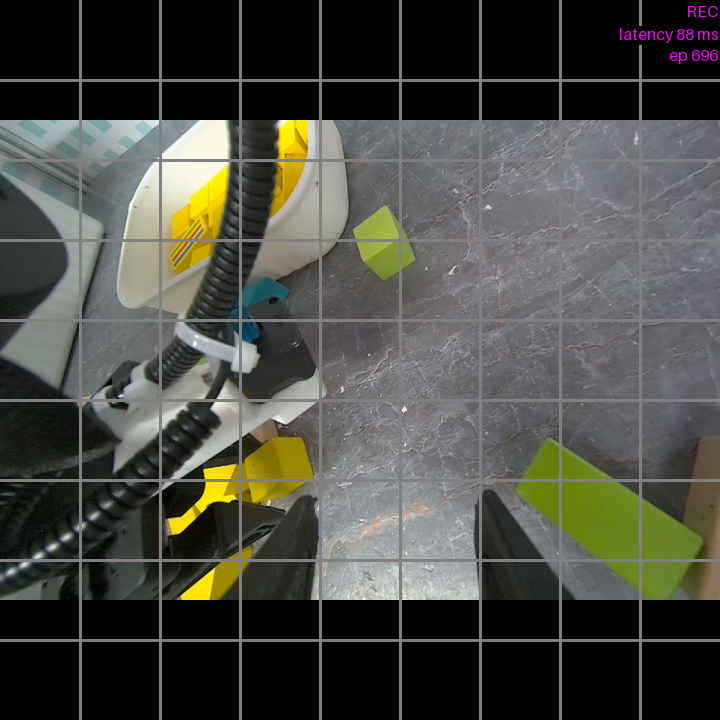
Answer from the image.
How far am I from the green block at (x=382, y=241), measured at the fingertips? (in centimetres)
Around 16.2 cm, I'd say.
